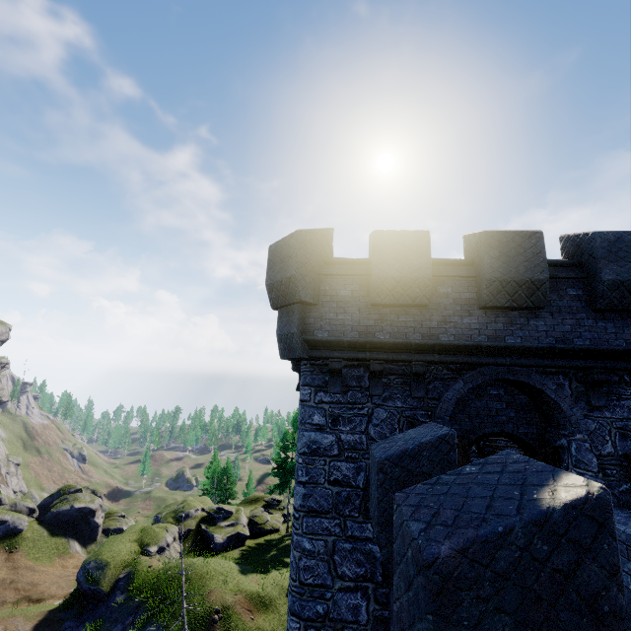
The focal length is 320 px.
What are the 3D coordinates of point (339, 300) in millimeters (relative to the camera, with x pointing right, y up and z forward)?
(605, 383, 7898)

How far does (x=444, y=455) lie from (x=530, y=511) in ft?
9.71

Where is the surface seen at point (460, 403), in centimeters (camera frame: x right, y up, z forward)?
(393, -238, 852)

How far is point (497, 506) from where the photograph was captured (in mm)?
2371

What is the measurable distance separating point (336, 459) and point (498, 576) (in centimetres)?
580

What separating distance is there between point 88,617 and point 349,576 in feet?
81.5

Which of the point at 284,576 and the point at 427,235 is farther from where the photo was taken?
the point at 284,576

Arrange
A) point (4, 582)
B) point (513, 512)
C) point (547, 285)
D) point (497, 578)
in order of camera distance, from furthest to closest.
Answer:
point (4, 582), point (547, 285), point (513, 512), point (497, 578)

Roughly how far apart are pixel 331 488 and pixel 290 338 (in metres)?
3.64

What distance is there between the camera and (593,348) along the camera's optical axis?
7.09 m

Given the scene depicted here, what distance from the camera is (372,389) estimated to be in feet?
25.1

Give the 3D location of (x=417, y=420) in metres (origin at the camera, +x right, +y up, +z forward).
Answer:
(2.44, -2.52, 7.56)

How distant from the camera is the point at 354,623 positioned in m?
6.75

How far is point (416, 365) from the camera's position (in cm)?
753

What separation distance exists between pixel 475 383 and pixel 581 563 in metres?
5.95

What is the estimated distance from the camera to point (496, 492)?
258 cm

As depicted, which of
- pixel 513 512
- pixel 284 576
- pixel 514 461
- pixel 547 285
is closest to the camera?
pixel 513 512

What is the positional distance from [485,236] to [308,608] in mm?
9267

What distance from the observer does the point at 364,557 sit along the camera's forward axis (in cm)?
702

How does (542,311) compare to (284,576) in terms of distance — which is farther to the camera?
(284,576)

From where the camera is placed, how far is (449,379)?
7711mm

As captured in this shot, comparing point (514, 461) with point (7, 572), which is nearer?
point (514, 461)

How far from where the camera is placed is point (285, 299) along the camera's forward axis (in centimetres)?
802
